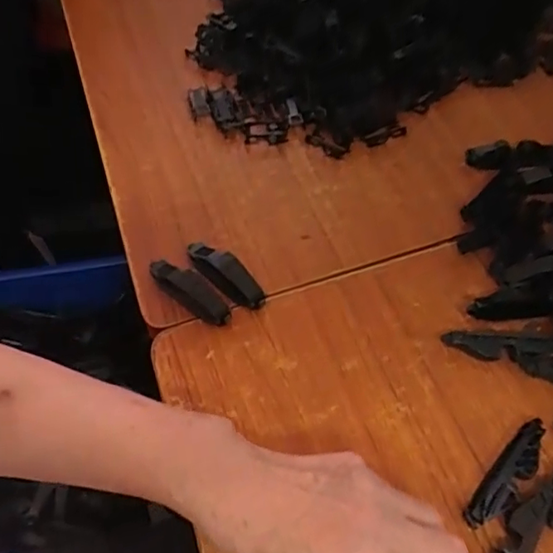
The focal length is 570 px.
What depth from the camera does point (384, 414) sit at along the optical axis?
1.255 feet

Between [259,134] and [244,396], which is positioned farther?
[259,134]

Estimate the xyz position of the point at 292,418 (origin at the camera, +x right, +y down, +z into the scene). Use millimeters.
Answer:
(11, 95, 383)

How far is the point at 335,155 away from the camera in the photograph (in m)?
0.52

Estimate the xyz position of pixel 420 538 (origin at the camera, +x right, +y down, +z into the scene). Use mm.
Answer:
(73, 132, 287)

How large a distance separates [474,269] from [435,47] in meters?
0.25

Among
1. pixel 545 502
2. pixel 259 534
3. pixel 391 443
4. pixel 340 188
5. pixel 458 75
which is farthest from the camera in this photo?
pixel 458 75

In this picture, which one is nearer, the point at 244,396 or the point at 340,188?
the point at 244,396

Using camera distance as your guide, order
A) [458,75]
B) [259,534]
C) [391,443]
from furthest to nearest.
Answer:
[458,75]
[391,443]
[259,534]

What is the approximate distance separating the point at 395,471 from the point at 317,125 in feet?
1.04

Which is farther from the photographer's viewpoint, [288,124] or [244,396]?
[288,124]

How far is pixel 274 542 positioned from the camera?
0.898ft

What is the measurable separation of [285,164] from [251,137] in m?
0.04

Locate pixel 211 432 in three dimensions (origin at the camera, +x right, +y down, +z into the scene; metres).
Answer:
(-0.034, 0.083, 0.304)

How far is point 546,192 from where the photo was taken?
1.549ft

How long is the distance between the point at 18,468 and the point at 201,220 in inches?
9.66

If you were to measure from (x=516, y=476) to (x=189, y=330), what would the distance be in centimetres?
23.8

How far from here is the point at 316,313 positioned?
426mm

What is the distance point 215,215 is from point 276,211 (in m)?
0.05

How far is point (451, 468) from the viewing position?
14.33 inches

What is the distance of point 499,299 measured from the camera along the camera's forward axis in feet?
1.35

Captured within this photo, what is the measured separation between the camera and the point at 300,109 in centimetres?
54.0

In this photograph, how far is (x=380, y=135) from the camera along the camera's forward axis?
20.87 inches
